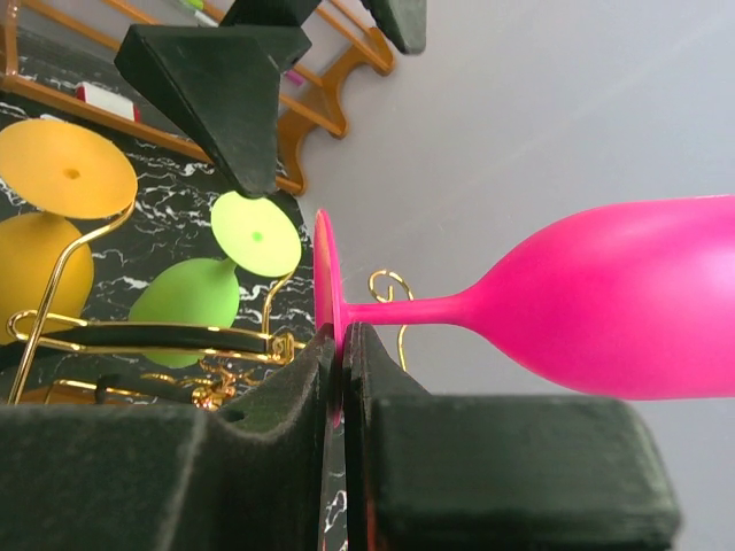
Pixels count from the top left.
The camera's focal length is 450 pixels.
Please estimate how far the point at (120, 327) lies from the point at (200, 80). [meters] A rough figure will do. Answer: It comes to 0.14 meters.
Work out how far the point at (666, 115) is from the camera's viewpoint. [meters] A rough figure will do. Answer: 0.57 meters or so.
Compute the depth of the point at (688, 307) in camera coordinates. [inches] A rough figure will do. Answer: I'd say 6 inches.
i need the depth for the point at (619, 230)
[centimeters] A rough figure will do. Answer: Its depth is about 16 centimeters.
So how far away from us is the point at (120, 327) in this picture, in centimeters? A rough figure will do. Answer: About 24 centimeters.
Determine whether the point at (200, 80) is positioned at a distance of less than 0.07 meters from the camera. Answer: No
